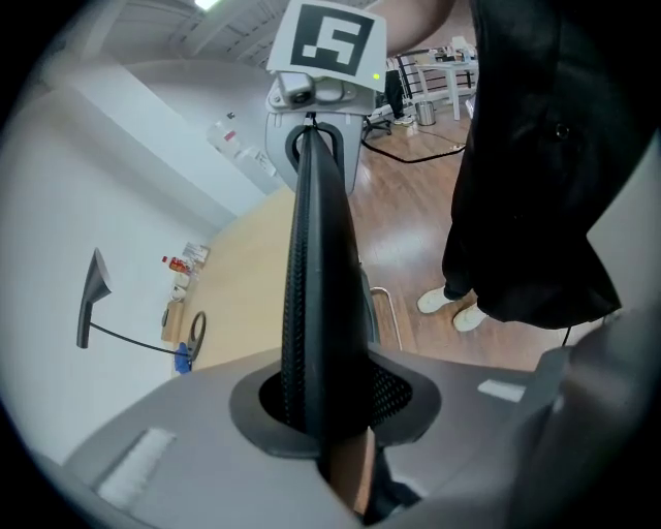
Work out which of the point at (427, 254) and the point at (292, 201) is closer to the camera. the point at (292, 201)
So how far away from us is the point at (240, 213) in this picture in mm? Roughly is fine. Don't use digits. one thousand one hundred ninety millimetres
What's nearer the camera in this picture, the point at (187, 303) or the point at (439, 186)? the point at (187, 303)
Find the real distance, not the image one, between the point at (298, 339) and the point at (187, 303). Use mm. Roughly is fine. Don't use digits. one thousand forty-six millimetres
From the viewpoint of this shot, is the point at (298, 339) under 150 millimetres away? (Y/N) Y
How far is the point at (240, 142) from me, looking through this camera in mm? Roughly is fine. Don't use digits. one thousand three hundred sixty-eight millimetres
Report the point-to-point distance between the point at (240, 142) and the point at (292, 201). Use mm. Roughly is fine. Don't use digits. one thousand six hundred ninety-seven millimetres
